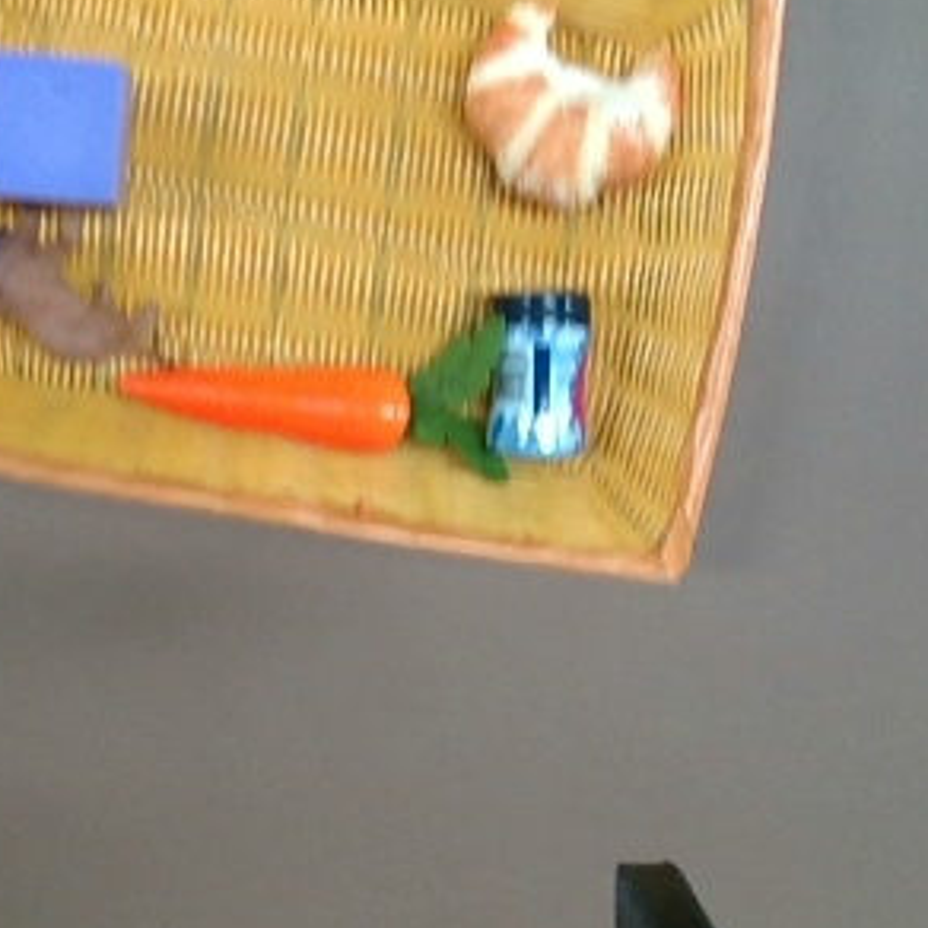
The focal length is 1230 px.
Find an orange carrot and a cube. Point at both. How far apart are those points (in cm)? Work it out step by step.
Orange carrot: pixel (338, 408), depth ~ 58.9 cm
Cube: pixel (55, 112), depth ~ 53.8 cm
Gap in the image plane ~ 17.8 cm
Depth gap = 58.9 - 53.8 = 5.1 cm
Total distance = sqrt(gap in the image plane**2 + depth gap**2) = sqrt(17.8**2 + 5.1**2) = 18.5 cm
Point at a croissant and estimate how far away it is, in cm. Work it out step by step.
Location: (570, 131)
Edges: (471, 80), (669, 148)
Size in pixels = sqrt((669 - 471)**2 + (148 - 80)**2) = 209 px
True size ~ 9.7 cm
Distance from the camera = focal length * true size / size in pixels = 1230 * 9.7 / 209 = 57.1 cm
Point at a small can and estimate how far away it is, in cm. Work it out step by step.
Location: (541, 376)
Edges: (536, 459), (542, 294)
Size in pixels = sqrt((542 - 536)**2 + (459 - 294)**2) = 165 px
True size ~ 7.7 cm
Distance from the camera = focal length * true size / size in pixels = 1230 * 7.7 / 165 = 57.4 cm
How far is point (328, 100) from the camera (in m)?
0.601
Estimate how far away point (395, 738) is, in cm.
65.1
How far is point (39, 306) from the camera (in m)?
0.564
